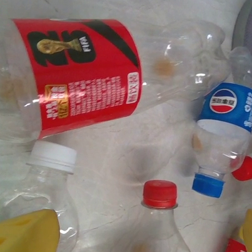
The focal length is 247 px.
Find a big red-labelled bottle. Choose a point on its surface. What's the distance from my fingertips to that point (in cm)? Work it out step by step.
Where the fingertips would meet: at (151, 222), depth ~ 9.3 cm
Big red-labelled bottle: at (77, 72), depth ~ 13.0 cm
Forward = object depth - fingertip depth = 13.0 - 9.3 = 3.7 cm
Right of the fingertips ~ -3.9 cm
Down from the fingertips ~ -6.6 cm
Total distance = sqrt(forward**2 + right**2 + down**2) = sqrt(3.7**2 + (-3.9)**2 + (-6.6)**2) = 8.5 cm
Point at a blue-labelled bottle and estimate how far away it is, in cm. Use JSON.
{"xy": [226, 107], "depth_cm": 23.8}
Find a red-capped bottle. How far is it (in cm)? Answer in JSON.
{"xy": [159, 194], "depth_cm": 20.5}
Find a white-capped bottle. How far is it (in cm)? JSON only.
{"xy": [47, 185], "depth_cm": 19.0}
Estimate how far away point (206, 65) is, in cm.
26.6
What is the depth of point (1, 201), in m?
0.173
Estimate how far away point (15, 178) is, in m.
0.177
